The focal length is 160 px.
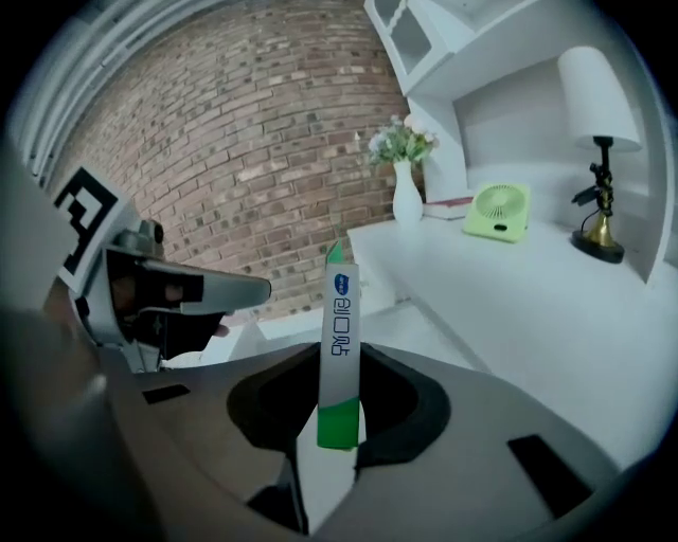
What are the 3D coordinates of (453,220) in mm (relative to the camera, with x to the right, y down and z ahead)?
(359, -149, 438)

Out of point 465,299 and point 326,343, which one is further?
point 465,299

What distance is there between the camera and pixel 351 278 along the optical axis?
107mm

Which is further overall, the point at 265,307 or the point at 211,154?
the point at 265,307

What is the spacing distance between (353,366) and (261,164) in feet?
2.534

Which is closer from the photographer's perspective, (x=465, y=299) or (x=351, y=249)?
(x=465, y=299)

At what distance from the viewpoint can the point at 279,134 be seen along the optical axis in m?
0.537

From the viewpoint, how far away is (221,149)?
51.3 centimetres

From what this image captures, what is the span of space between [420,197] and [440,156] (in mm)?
271

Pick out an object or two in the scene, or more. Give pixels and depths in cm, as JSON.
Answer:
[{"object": "small box", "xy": [340, 319], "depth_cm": 9.8}]

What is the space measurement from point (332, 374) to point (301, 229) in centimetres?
68.4

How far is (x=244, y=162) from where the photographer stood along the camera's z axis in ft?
1.821

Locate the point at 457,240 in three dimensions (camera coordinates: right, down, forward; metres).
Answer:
(0.244, -0.057, 0.292)

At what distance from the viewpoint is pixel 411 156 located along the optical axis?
430 mm

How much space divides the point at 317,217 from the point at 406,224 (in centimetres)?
38.3

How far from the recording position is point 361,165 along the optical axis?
0.632 metres

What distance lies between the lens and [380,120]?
0.561 metres

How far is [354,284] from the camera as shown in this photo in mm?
105
